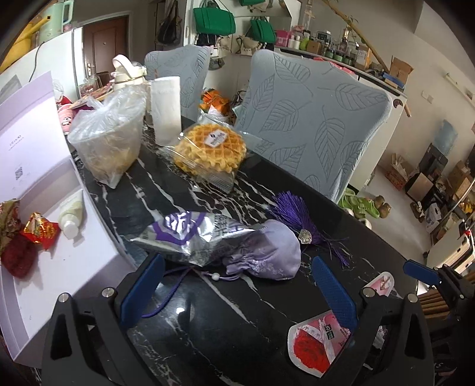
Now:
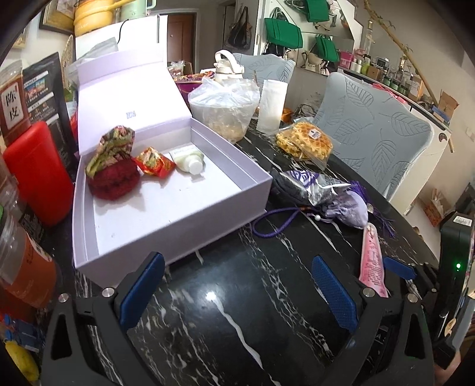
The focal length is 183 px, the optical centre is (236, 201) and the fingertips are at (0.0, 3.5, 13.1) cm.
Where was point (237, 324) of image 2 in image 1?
out of view
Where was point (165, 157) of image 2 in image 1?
[47, 221]
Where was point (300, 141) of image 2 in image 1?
[193, 155]
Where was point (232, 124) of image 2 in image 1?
[110, 154]
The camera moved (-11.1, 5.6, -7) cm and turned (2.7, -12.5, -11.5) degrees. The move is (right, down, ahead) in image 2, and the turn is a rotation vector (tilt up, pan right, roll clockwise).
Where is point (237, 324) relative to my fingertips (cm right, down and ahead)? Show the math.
In image 1: out of view, so can't triangulate
Depth by eye ≈ 14.3 cm
Right of the camera ≈ 0.1 cm
Down from the camera ≈ 11.5 cm
From the fingertips = (right, down, depth) - fingertips = (0.1, 11.5, 14.3) - (0.0, 3.5, 13.1) = (0.1, 8.0, 1.2) cm
Between the fingers? no
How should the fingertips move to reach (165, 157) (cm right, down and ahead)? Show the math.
In image 1: (47, 221)
Lens distortion: too large to triangulate
Depth by eye ≈ 26.5 cm
Right of the camera ≈ -11.1 cm
Down from the camera ≈ -6.8 cm
From the fingertips = (right, down, depth) - fingertips = (-11.1, -6.8, 26.5) - (0.0, 3.5, 13.1) = (-11.1, -10.3, 13.4) cm
Between the fingers? no
